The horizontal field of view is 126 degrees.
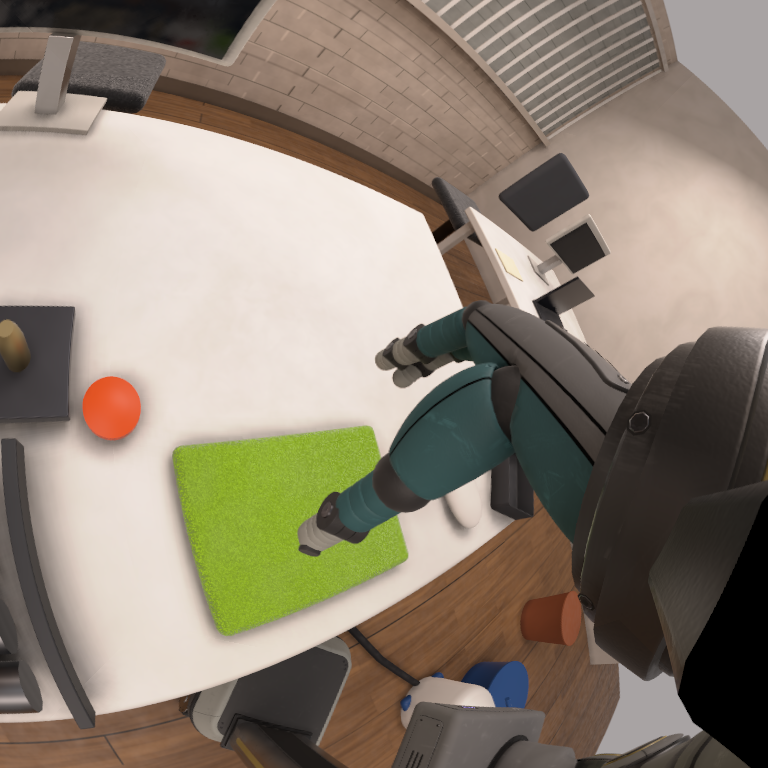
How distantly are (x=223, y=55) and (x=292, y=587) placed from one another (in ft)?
2.649

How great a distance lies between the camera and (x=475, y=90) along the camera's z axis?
6.718 feet

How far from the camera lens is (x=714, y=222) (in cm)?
166.3

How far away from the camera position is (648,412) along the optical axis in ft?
0.128

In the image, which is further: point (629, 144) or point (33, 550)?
point (629, 144)

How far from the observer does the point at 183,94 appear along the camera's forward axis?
1.470 meters

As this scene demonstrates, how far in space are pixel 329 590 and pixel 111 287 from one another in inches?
18.60

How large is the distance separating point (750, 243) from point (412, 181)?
123.36 inches

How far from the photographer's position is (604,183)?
231.9 centimetres

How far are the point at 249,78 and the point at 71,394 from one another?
2.483 metres

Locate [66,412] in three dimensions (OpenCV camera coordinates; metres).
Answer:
(-0.318, 0.029, 0.246)

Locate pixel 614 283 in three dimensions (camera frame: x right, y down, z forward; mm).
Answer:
(1926, -840, 2389)

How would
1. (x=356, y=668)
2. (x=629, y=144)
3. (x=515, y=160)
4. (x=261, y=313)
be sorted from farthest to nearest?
(x=515, y=160), (x=629, y=144), (x=356, y=668), (x=261, y=313)

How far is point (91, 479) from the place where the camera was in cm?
26.3

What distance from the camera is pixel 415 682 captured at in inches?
45.21

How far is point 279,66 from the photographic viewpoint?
1550mm

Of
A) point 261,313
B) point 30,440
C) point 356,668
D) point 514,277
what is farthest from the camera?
point 514,277

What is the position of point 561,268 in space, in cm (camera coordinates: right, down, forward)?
(158.8, -103.3, 272.5)

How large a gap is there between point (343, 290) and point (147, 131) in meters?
0.527

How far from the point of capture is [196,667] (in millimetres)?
249

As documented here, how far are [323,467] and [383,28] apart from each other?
262.8cm

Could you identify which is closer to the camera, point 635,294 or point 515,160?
point 635,294
